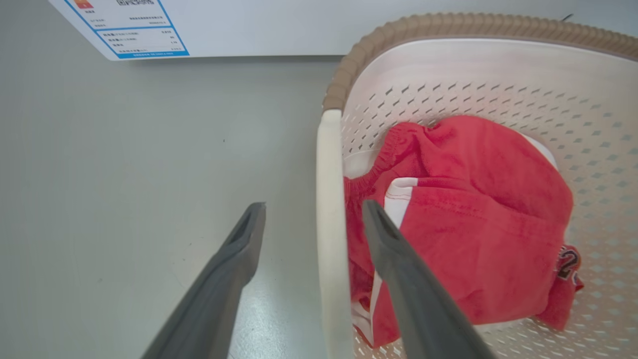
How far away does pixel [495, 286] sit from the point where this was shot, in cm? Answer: 19 cm
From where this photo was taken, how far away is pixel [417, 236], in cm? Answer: 20 cm
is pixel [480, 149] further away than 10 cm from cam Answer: Yes
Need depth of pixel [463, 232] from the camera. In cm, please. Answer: 19 cm
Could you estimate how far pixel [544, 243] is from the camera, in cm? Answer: 19 cm
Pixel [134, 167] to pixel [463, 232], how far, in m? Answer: 0.32 m
